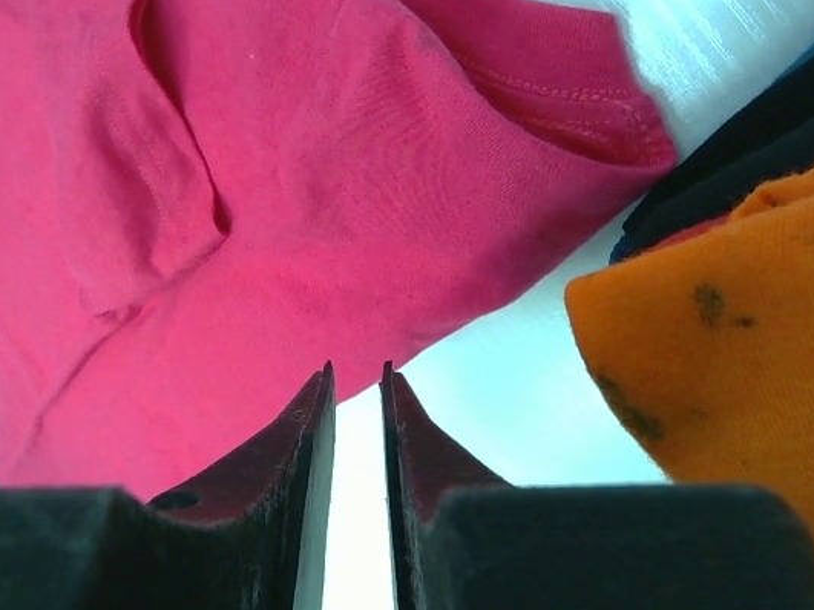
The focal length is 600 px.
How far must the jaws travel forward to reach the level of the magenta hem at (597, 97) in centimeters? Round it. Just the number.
5
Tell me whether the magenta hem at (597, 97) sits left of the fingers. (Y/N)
N.
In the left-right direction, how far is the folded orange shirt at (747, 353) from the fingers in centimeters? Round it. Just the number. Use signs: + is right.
+5
